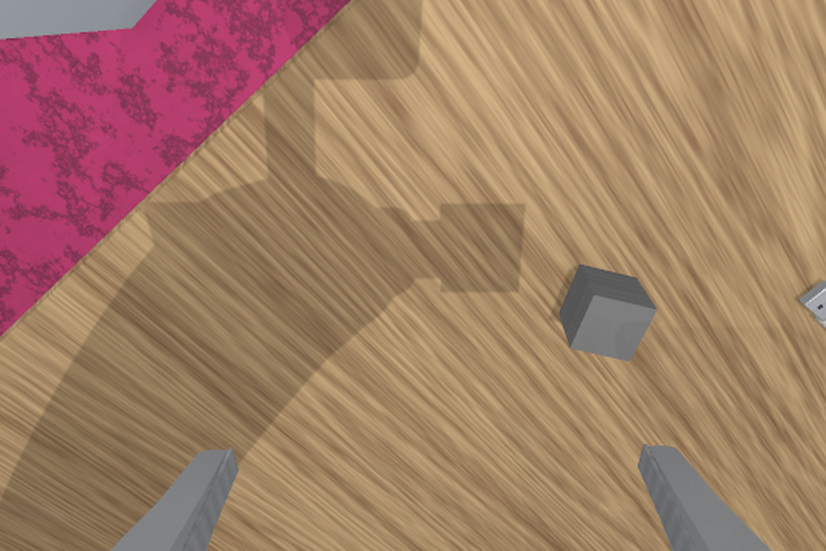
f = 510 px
Prompt: Identify whether the end effector should move up or down in the wrist image to point at the point at (601, 516). Answer in a sentence.
Response: In the camera picture, the vertical way to aim at the point at (601, 516) is down.

Prompt: At what distance from the camera does the block at (606, 312) appear? Answer in a sentence.
Response: From where the picture was taken, the block at (606, 312) is about 19 cm away.

Prompt: Sideways adjustment for the block at (606, 312)? Answer in a sentence.
Response: The horizontal offset in the image from the tool tip to the block at (606, 312) is 6 cm right.

Prompt: What is the projected distance from the fingertips to the point at (725, 398) along the approach direction? Answer in a sentence.
Response: Looking down the gripper's axis, the fingertips are behind the point at (725, 398) by 12 cm.

Prompt: Give me the fingertip distance to the point at (768, 409). Answer in a sentence.
Response: The gap from the gripper tips to the point at (768, 409) is around 22 cm.

Prompt: In this wrist-cam shot, is the point at (601, 516) right of the fingers?
Response: yes

Prompt: If you want to line up with the point at (725, 398), is it a left or a right move? Answer in a sentence.
Response: Relative to my fingers, the point at (725, 398) is on my right.

